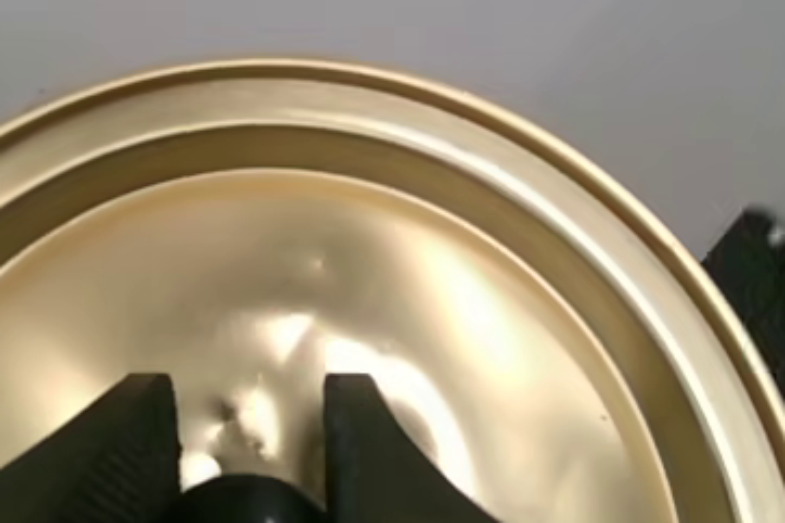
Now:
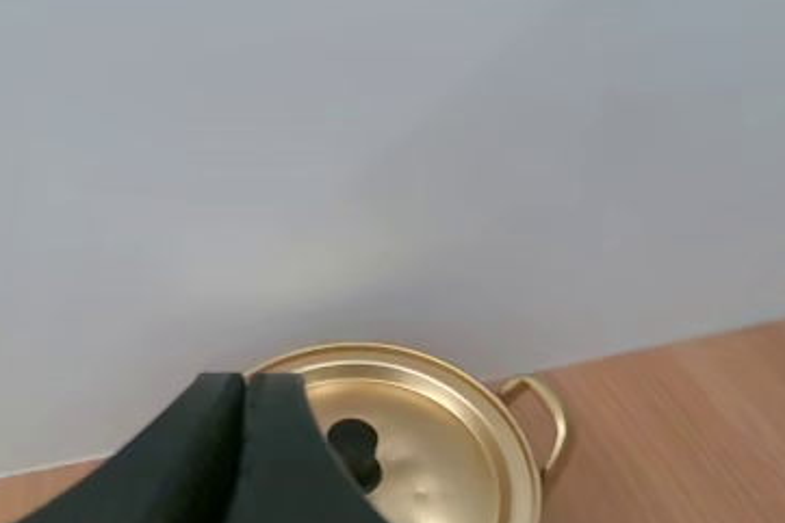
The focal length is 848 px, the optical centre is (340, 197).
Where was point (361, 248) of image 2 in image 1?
hidden
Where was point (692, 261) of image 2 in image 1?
hidden
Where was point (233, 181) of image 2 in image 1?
hidden
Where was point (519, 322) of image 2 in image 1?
hidden
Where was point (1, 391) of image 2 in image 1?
out of view
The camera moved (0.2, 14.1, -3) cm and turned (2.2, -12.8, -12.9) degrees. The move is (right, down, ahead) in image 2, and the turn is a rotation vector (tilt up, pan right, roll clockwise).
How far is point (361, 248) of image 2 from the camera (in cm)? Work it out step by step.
Same point in image 1: hidden, so can't triangulate
Depth ≈ 45.4 cm
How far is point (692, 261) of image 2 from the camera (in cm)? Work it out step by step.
Same point in image 1: hidden, so can't triangulate
Depth ≈ 52.2 cm
